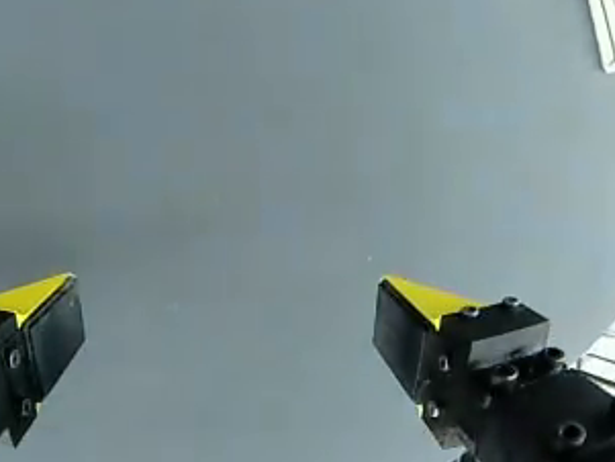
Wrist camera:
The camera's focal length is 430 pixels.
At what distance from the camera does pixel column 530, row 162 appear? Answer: 16.3 inches
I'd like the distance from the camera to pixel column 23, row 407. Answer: 2.8 inches
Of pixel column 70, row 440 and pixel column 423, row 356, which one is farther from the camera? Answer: pixel column 70, row 440
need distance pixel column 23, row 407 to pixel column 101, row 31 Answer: 9.2 inches
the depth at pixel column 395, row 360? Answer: 4.2 inches
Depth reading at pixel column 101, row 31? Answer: 8.8 inches
